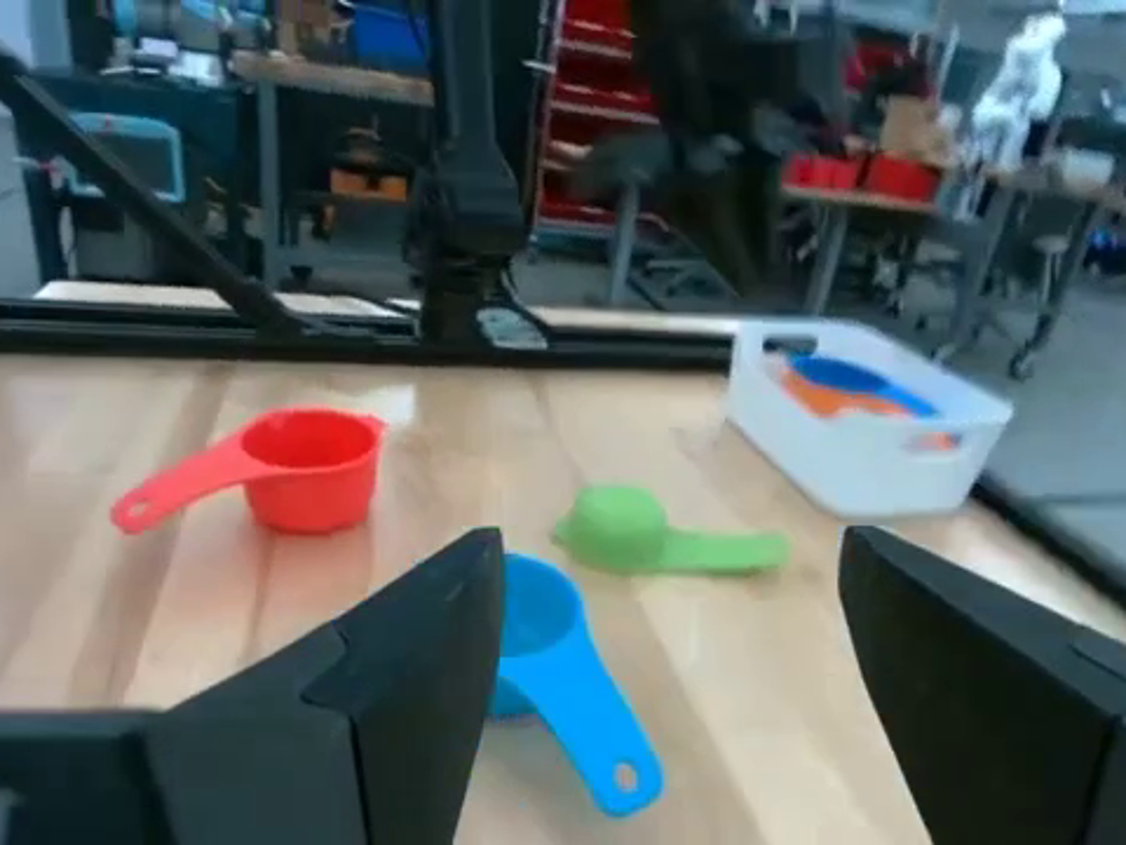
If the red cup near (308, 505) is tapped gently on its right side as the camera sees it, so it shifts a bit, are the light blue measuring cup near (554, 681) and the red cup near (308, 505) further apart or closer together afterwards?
further apart
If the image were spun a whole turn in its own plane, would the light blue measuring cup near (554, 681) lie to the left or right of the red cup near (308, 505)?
right
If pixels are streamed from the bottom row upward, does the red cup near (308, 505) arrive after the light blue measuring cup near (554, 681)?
yes
